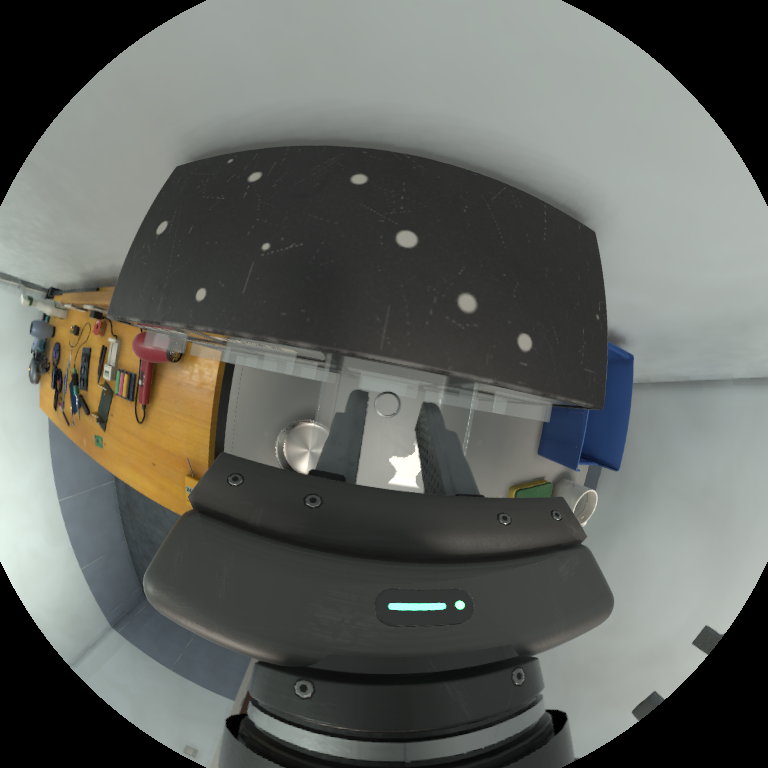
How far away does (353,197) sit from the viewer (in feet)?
0.422

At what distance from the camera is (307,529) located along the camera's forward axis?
47mm

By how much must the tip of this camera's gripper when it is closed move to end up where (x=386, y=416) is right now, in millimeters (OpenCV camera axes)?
(-3, 9, 41)

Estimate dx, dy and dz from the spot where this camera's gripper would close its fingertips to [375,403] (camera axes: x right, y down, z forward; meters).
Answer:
(-0.012, -0.001, 0.041)

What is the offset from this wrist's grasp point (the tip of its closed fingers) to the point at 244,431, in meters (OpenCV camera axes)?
(-0.258, 0.070, 0.257)

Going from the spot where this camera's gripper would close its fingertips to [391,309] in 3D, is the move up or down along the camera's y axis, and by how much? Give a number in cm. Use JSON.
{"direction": "up", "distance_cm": 5.5}

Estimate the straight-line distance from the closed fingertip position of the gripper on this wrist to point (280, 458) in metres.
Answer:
0.314

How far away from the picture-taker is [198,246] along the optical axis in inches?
4.77

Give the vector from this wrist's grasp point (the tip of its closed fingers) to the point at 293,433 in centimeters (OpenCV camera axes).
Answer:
(-15.7, 6.7, 25.2)

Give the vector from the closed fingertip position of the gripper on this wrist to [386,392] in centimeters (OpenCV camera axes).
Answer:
(-0.3, -1.0, 4.2)

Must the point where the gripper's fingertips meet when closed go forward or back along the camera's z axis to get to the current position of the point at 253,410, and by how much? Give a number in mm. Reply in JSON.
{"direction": "forward", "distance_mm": 260}

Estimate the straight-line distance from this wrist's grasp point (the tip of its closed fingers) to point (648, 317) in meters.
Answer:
0.437

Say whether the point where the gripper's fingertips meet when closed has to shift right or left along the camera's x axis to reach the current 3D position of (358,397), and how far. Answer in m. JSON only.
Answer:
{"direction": "left", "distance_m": 0.019}

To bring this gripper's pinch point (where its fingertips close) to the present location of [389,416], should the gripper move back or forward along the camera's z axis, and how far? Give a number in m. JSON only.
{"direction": "forward", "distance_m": 0.042}

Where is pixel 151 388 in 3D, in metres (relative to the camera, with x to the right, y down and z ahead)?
(-0.605, 0.012, 0.469)

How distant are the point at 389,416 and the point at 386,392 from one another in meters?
0.018

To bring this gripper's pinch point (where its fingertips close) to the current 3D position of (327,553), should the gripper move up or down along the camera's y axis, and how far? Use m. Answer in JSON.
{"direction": "down", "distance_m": 0.018}

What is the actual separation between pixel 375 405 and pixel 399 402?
0.018 metres

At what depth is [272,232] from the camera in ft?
0.409
